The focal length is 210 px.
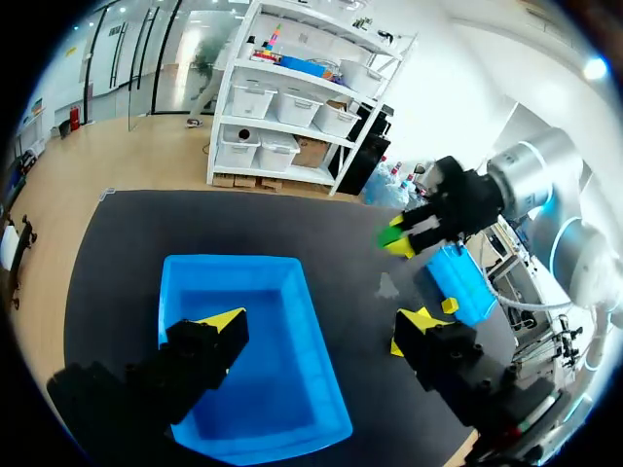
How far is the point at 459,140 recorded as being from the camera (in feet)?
7.666

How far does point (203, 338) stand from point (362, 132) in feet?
5.597

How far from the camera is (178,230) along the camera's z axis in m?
0.287

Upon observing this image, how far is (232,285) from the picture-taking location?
0.831 feet

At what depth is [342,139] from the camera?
1.463 metres

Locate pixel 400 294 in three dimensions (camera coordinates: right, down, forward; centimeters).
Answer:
(16.6, 11.8, 39.4)

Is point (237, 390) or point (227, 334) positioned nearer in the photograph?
point (227, 334)

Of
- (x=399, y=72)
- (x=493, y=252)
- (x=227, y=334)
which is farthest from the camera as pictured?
(x=493, y=252)

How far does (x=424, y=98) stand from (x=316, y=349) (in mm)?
2728

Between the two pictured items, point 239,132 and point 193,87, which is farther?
point 193,87

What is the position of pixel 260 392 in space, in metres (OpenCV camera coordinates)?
(-0.073, 0.187, 0.187)

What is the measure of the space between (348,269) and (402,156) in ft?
8.340

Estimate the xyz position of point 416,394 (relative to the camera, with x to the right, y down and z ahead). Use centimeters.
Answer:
(16.4, 27.0, 24.7)

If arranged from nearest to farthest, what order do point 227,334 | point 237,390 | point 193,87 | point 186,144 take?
point 227,334 < point 237,390 < point 186,144 < point 193,87

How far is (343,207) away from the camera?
1.692 feet

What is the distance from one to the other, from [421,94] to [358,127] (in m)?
1.186

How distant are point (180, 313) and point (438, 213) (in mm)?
384

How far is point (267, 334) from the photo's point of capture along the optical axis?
243 millimetres

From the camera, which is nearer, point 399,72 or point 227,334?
point 227,334

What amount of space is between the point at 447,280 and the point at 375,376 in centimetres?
31.6

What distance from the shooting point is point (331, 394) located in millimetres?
168

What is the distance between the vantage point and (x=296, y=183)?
180.6cm

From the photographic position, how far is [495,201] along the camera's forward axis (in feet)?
0.637
